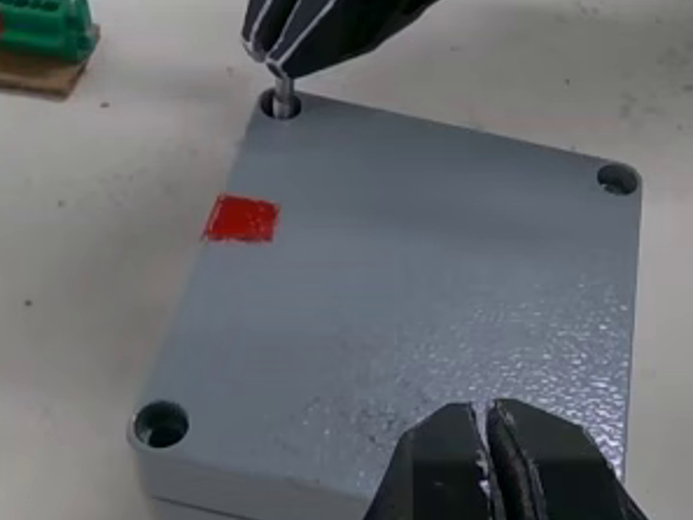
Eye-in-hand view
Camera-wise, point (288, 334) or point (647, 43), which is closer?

Should be point (288, 334).

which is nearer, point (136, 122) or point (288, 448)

The nearer one is point (288, 448).

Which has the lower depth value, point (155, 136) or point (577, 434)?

That's point (577, 434).

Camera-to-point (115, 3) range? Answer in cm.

About 27.1 centimeters from the camera.

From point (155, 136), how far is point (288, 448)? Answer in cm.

The distance is about 13.4 centimeters.

